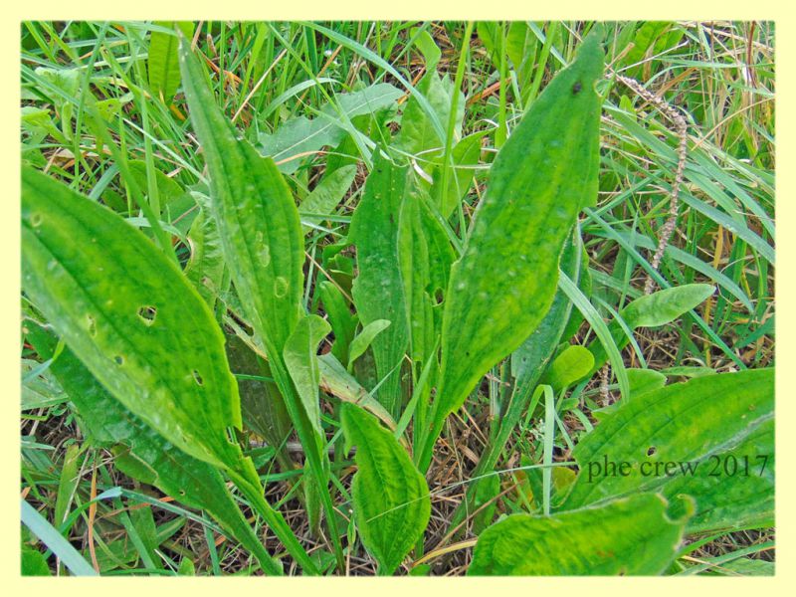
The longest visible dimension of the leaf with holes at [519, 232] is 18.5 centimetres.
The Euclidean distance from the leaf with holes at [519, 232] to the green leaf at [256, 249] measures 10.8 centimetres.
